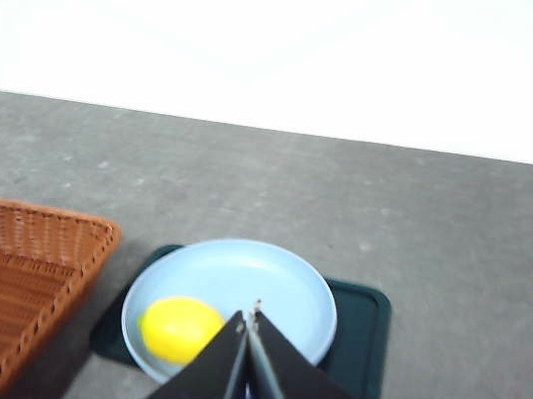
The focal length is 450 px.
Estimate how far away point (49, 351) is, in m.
0.415
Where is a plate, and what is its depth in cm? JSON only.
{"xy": [227, 274], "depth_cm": 47.8}
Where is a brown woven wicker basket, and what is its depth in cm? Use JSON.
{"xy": [12, 266], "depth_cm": 49.4}
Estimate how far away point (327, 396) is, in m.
0.083
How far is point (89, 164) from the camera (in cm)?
68.5
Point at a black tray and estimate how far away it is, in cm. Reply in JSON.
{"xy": [353, 361], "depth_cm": 40.4}
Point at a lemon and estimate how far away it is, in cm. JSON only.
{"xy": [176, 326], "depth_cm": 36.5}
